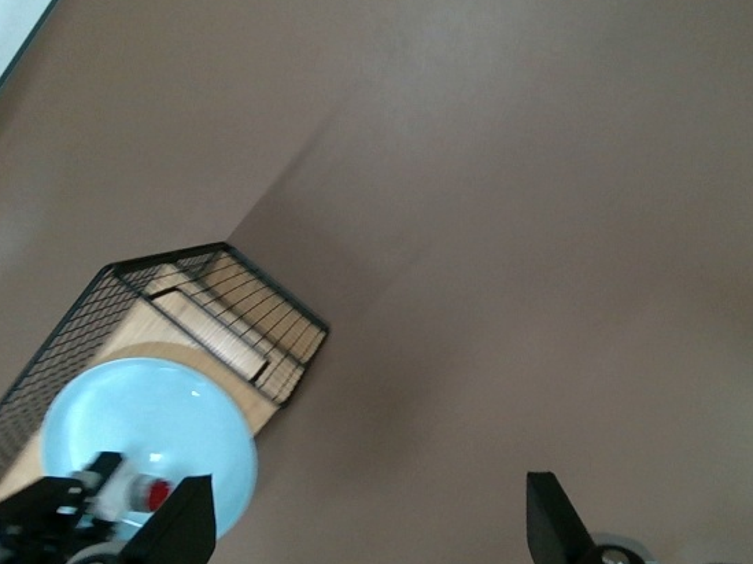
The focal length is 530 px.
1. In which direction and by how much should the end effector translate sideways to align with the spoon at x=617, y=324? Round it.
Spoon not visible
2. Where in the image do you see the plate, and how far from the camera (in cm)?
x=114, y=430, 46cm
